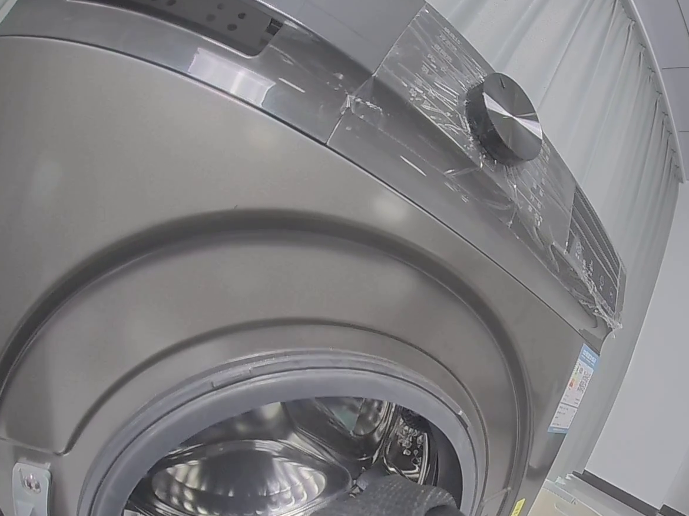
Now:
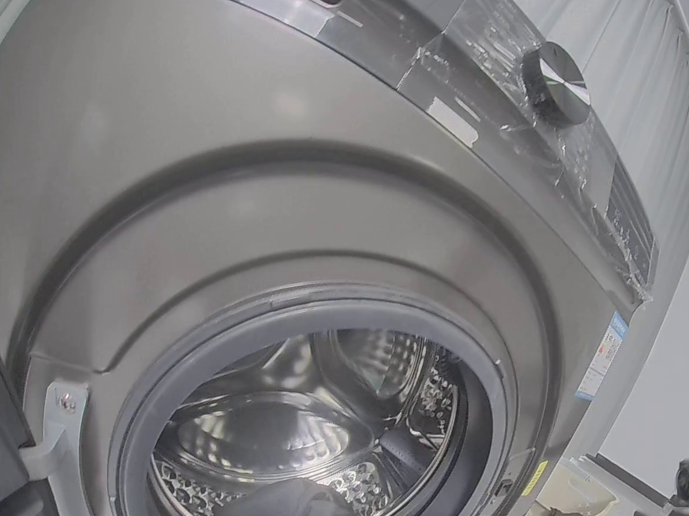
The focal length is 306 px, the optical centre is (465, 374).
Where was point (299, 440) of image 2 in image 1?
[276, 485]
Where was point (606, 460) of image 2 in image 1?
[592, 476]
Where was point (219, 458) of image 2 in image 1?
[195, 506]
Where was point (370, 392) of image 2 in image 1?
[344, 433]
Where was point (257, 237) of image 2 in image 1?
[196, 314]
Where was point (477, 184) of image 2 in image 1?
[424, 237]
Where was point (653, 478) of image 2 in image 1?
[641, 492]
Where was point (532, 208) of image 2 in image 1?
[485, 255]
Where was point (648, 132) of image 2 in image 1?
[612, 152]
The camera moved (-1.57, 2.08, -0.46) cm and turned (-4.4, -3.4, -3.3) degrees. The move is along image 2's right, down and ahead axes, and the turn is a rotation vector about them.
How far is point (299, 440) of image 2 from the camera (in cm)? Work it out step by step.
In image 1: (276, 485)
Lens distortion: too large to triangulate
Depth: about 49.5 cm
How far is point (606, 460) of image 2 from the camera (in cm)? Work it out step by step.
In image 1: (592, 476)
Lens distortion: too large to triangulate
Depth: about 233.6 cm
